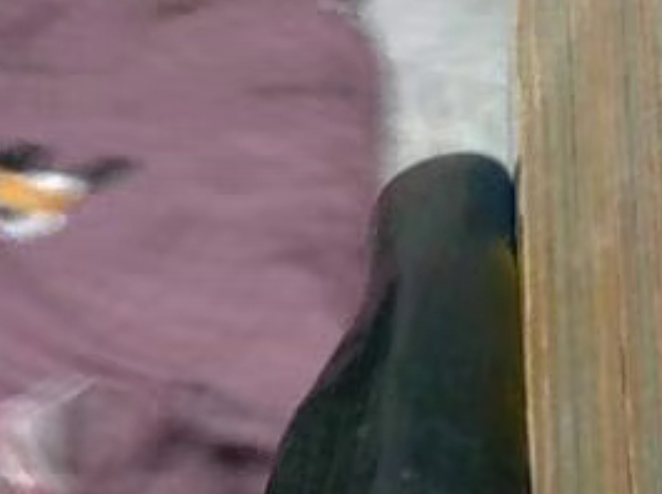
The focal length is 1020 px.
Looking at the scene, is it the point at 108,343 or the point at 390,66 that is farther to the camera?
the point at 390,66

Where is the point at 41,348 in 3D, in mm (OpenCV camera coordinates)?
(-179, 62, 682)

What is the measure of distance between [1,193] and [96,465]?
0.402m

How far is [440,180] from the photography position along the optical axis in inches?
3.35

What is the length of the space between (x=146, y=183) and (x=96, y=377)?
222 millimetres

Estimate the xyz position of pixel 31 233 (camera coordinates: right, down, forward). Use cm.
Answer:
(-22.1, -1.2, 80.5)

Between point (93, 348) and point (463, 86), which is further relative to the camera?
point (463, 86)

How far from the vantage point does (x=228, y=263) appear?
0.701m

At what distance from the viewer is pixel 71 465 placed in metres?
0.520

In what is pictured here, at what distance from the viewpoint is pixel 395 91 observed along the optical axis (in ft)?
2.938

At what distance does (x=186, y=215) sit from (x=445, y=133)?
0.215 m

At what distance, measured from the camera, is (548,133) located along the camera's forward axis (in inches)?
2.68

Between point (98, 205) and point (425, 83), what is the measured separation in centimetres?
29.3

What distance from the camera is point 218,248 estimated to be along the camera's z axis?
2.367ft

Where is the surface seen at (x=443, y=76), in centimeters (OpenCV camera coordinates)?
(10.1, -15.3, 90.0)

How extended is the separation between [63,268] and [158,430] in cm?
26.2

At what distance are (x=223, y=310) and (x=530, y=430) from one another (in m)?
0.604

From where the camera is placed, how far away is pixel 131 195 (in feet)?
2.676

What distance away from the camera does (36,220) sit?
0.820 metres

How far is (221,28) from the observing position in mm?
1010
